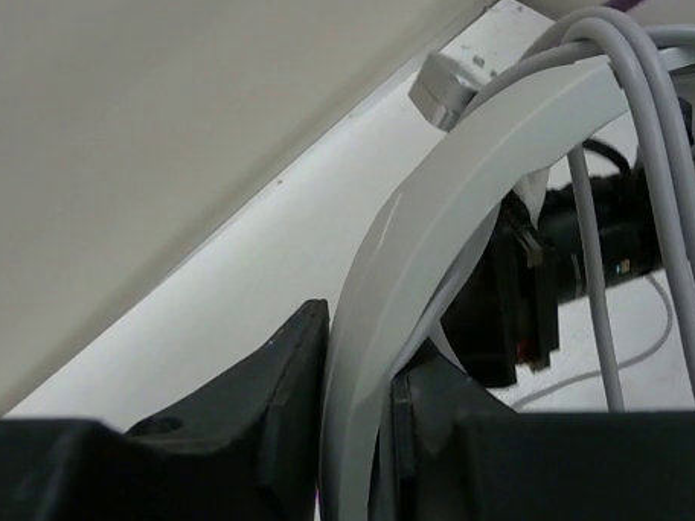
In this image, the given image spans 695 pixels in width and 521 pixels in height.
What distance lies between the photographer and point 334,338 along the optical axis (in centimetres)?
10.5

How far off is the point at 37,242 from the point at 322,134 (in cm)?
35.8

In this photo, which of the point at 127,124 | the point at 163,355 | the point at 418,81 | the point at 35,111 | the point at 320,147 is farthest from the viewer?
the point at 320,147

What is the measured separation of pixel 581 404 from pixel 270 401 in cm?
54.2

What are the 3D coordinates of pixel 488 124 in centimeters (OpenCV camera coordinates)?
(2.4, -2.3, 9.9)

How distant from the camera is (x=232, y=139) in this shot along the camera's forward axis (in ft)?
2.211

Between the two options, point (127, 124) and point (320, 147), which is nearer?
point (127, 124)

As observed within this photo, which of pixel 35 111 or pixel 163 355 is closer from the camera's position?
pixel 35 111

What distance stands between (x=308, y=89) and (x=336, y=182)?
4.52 inches

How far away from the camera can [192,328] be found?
68.2 centimetres

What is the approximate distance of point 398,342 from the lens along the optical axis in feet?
0.311

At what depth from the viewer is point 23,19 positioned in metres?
0.441

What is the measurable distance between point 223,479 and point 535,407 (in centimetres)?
55.5

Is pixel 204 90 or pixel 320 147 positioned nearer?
pixel 204 90

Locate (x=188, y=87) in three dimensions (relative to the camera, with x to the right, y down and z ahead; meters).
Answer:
(-0.153, -0.167, 0.584)

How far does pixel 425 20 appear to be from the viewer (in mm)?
784

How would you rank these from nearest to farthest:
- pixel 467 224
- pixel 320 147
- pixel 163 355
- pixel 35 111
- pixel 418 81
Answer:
pixel 467 224 < pixel 418 81 < pixel 35 111 < pixel 163 355 < pixel 320 147

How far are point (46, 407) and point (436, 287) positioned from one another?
0.685 m

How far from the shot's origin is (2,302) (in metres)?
0.593

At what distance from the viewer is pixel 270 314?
671 mm

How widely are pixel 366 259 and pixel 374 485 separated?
0.038 m

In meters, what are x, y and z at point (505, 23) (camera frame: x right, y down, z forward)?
(0.219, -0.329, 0.805)

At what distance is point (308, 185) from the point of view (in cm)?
74.1
